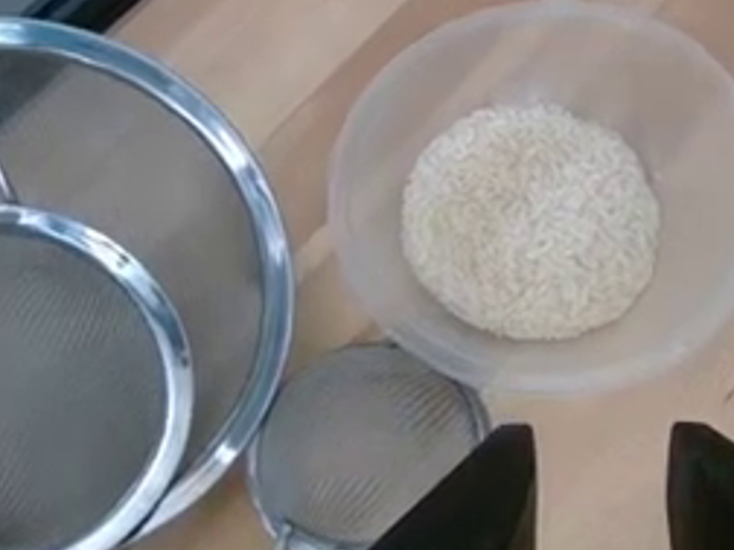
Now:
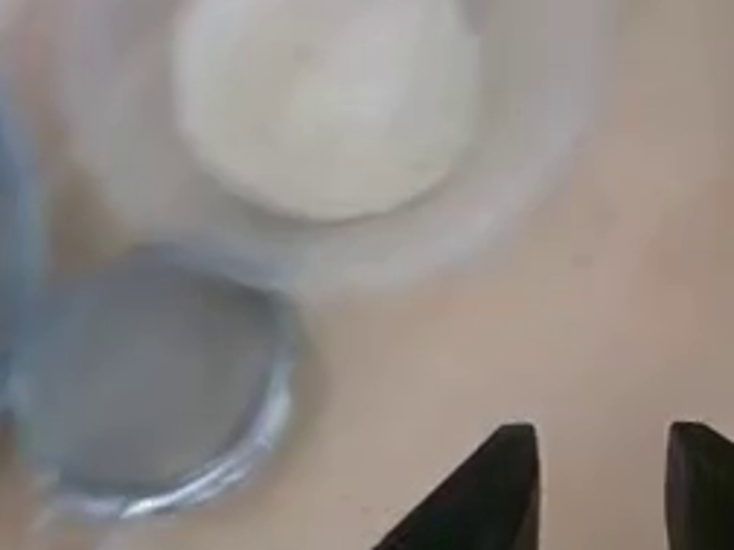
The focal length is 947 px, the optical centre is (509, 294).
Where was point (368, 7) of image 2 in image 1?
[565, 165]
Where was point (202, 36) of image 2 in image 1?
[428, 175]
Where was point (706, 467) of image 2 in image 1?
on the gripper
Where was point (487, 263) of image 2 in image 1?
[650, 389]
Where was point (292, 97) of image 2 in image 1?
[498, 232]
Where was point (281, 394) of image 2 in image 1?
hidden
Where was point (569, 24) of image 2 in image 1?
out of view
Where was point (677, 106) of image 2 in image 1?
out of view
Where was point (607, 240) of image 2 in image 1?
out of view
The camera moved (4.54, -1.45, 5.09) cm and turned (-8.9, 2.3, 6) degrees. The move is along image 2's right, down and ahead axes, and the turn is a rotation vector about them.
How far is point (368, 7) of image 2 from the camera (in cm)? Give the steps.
In image 1: (565, 165)
Lens distortion: small
Corrected for the turn = (565, 165) rotated by (8.9, -2.3, -6) degrees = (506, 8)
Disparity in x = 506 - 368 = 138 px
Pixels from centre = 506 - 509 = -3 px
Depth = (focal length * move right - pixels from centre * move ahead) / disparity = (947 * 4.54 - (-3) * 5.09) / 138 = (4299.38 - (-15.27)) / 138 = 4314.65 / 138 = 31.3 cm
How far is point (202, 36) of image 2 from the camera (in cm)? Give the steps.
In image 1: (428, 175)
Lens distortion: small
Corrected for the turn = (428, 175) rotated by (8.9, -2.3, -6) degrees = (366, 32)
Disparity in x = 366 - 202 = 164 px
Pixels from centre = 366 - 509 = -143 px
Depth = (focal length * move right - pixels from centre * move ahead) / disparity = (947 * 4.54 - (-143) * 5.09) / 164 = (4299.38 - (-727.87)) / 164 = 5027.25 / 164 = 30.7 cm
